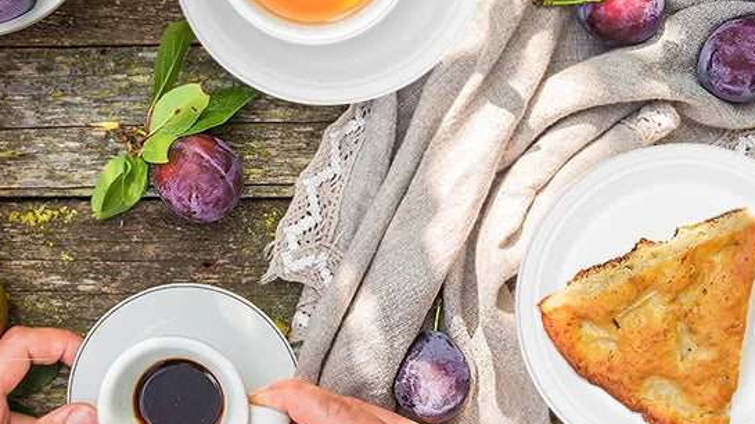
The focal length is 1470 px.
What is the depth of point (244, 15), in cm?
68.8
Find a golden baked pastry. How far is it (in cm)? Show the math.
Pixel: (665, 323)
Opposite edges: (613, 395), (751, 215)
Apparent size = sqrt((751 - 613)**2 + (395 - 215)**2) = 227 px
Physical size ~ 11.3 cm
Distance = focal length * physical size / apparent size = 1470 * 11.3 / 227 = 73.2 cm
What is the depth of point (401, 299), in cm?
75.2
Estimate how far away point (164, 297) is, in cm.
75.2
